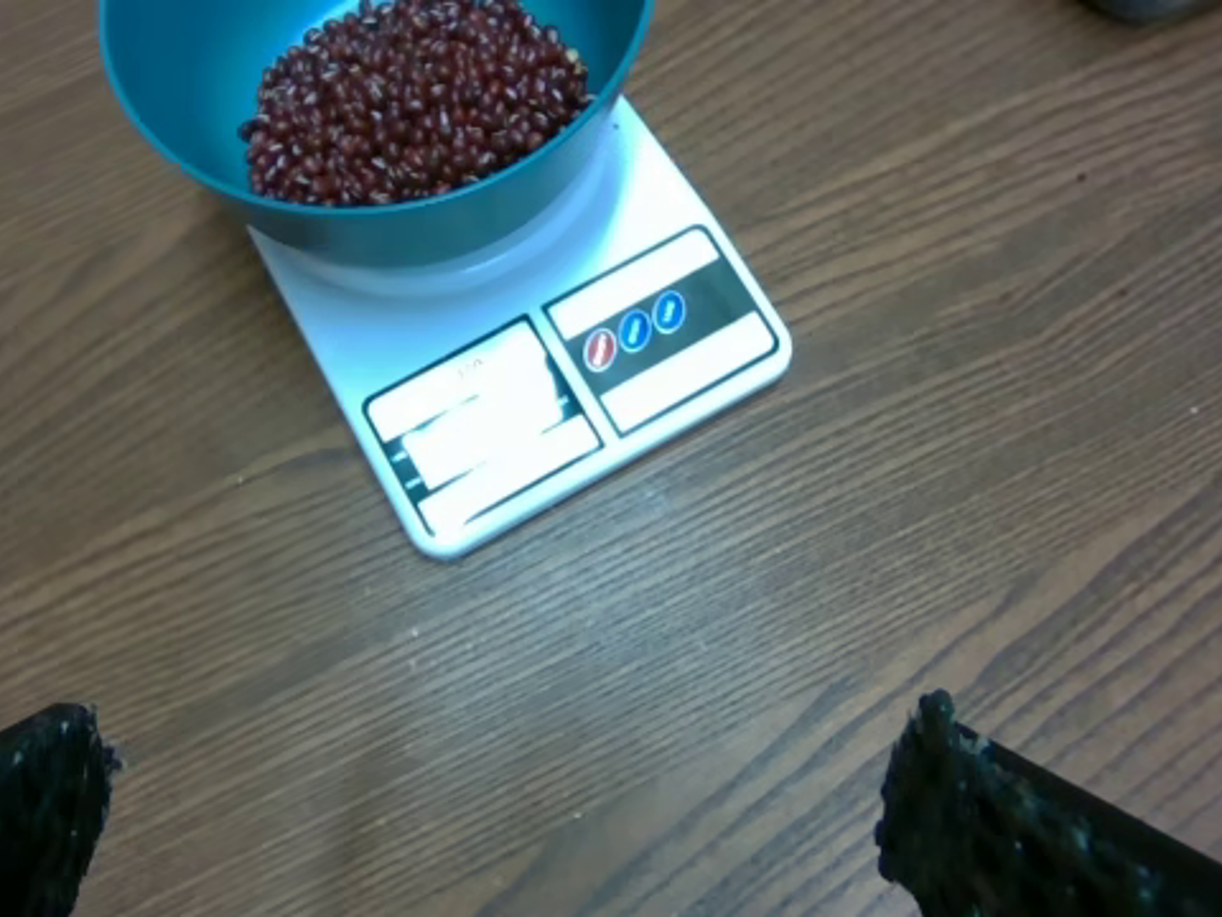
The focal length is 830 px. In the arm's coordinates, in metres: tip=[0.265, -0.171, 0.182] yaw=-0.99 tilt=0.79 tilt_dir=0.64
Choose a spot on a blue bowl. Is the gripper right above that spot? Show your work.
Blue bowl: at (192, 49)
Going straight down, the gripper lands at: (541, 747)
Offset right in the picture ≈ -0.117 m
Offset up in the picture ≈ 0.225 m
Picture right, in the arm's axes = (cos(yaw), sin(yaw)) = (cos(-0.99), sin(-0.99)) = (0.549, -0.836)
Picture up, in the arm's axes = (-sin(yaw), cos(yaw)) = (0.836, 0.549)
Move = offset right × picture right + offset up × picture up = -0.117 × (0.549, -0.836) + 0.225 × (0.836, 0.549) = (0.124, 0.221) m
Goal = tip + move = (0.265, -0.171) + (0.124, 0.221) = (0.389, 0.050) m
Distance to move = √(0.124² + 0.221²) = 0.253 m
Lined up (within 0.02 m)? 0.253 ≥ 0.02, so no
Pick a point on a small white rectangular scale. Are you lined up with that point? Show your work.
Small white rectangular scale: at (525, 357)
Going straight down, the gripper lands at: (541, 747)
Offset right in the picture ≈ -0.004 m
Offset up in the picture ≈ 0.131 m
Picture right, in the arm's axes = (cos(yaw), sin(yaw)) = (cos(-0.99), sin(-0.99)) = (0.549, -0.836)
Picture up, in the arm's axes = (-sin(yaw), cos(yaw)) = (0.836, 0.549)
Move = offset right × picture right + offset up × picture up = -0.004 × (0.549, -0.836) + 0.131 × (0.836, 0.549) = (0.107, 0.075) m
Goal = tip + move = (0.265, -0.171) + (0.107, 0.075) = (0.372, -0.096) m
Distance to move = √(0.107² + 0.075²) = 0.131 m
Lined up (within 0.02 m)? 0.131 ≥ 0.02, so no
